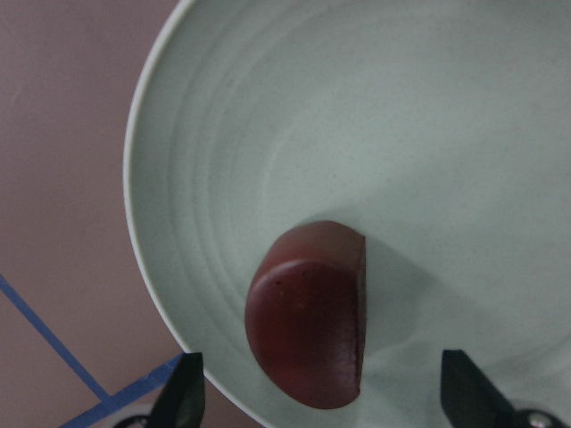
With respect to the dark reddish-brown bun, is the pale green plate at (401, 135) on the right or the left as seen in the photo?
right

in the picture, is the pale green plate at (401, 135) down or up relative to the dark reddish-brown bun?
up

